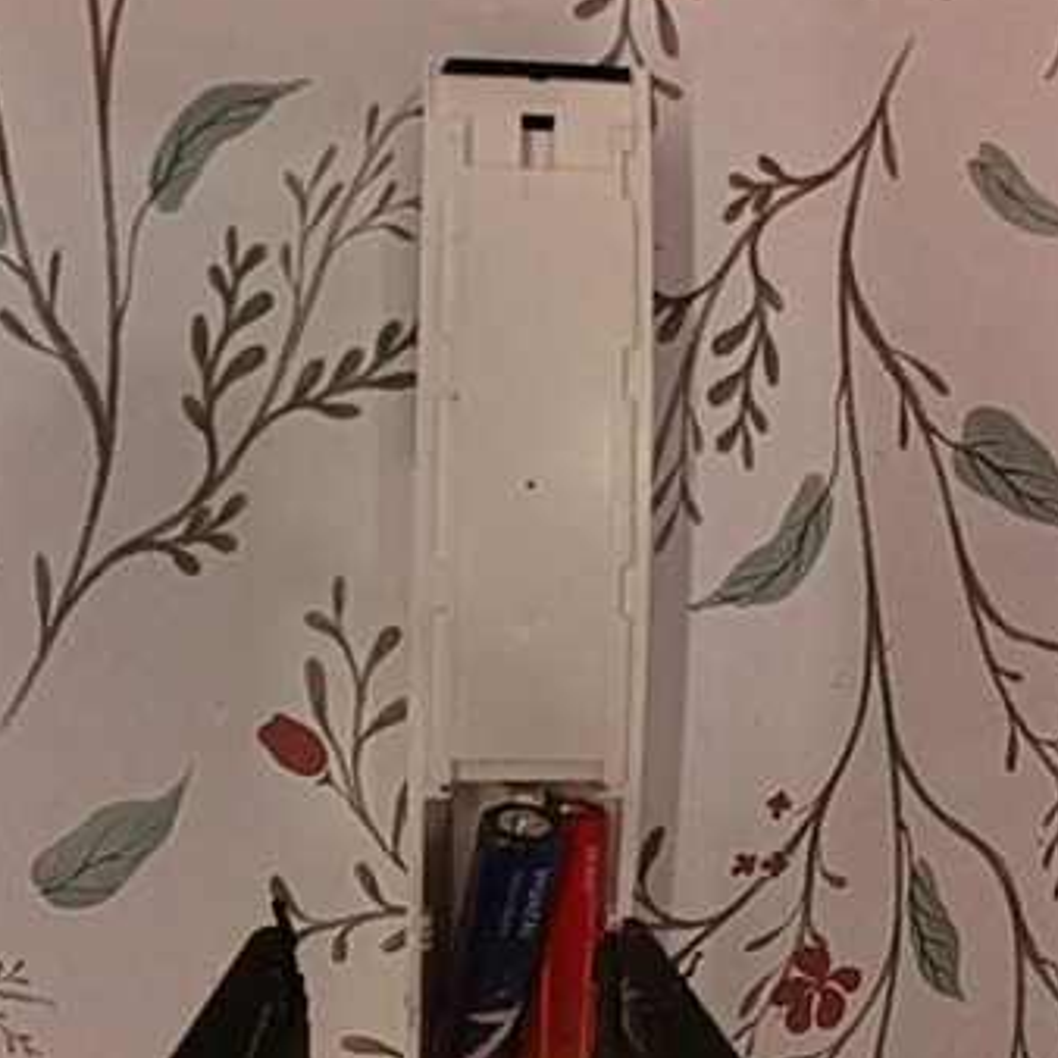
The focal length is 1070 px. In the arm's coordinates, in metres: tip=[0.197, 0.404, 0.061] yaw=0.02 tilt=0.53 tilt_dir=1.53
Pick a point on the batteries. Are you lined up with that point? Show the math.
Batteries: pixel (508, 931)
Where the gripper would land: (439, 864)
Gap right in the picture: about 0.008 m
Gap up in the picture: about -0.008 m
Picture right, in the arm's axes = (cos(yaw), sin(yaw)) = (cos(0.02), sin(0.02)) = (1.000, 0.020)
Picture up, in the arm's axes = (-sin(yaw), cos(yaw)) = (-0.020, 1.000)
Move = gap right * picture right + gap up * picture up = 0.008 * (1.000, 0.020) + (-0.008) * (-0.020, 1.000) = (0.008, -0.008) m
Target = tip + move = (0.197, 0.404) + (0.008, -0.008) = (0.205, 0.396) m
Distance to move = sqrt(0.008^2 + (-0.008)^2) = 0.011 m
Lined up (within 0.02 m)? 0.011 < 0.02, so yes
